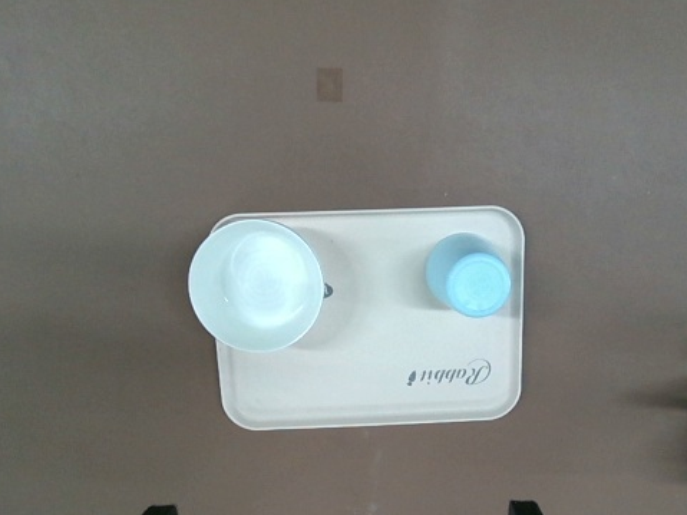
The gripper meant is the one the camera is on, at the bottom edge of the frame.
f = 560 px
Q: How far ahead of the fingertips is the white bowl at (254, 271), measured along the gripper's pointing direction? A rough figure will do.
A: 37 cm
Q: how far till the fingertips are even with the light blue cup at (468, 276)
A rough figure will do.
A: 29 cm
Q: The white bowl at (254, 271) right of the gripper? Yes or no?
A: no
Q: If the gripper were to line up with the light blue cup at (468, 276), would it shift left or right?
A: right
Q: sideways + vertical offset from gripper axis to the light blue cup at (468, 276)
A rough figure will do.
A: right: 8 cm, up: 6 cm
